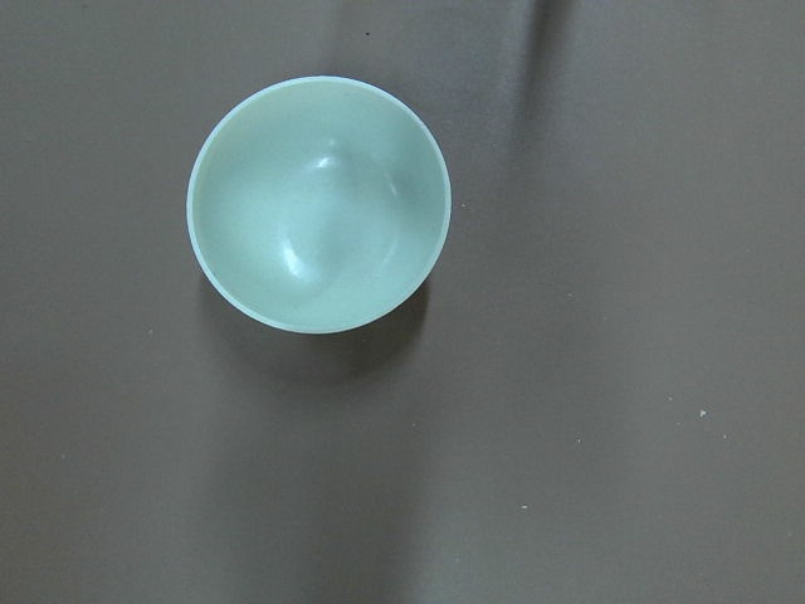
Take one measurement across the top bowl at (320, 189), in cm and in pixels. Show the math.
Physical size ≈ 13.5 cm
Edge pixels: (188, 205), (449, 205)
Apparent size = 449 - 188 = 261 px
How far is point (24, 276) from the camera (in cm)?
35.2
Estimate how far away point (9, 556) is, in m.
0.333
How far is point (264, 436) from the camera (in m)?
0.339
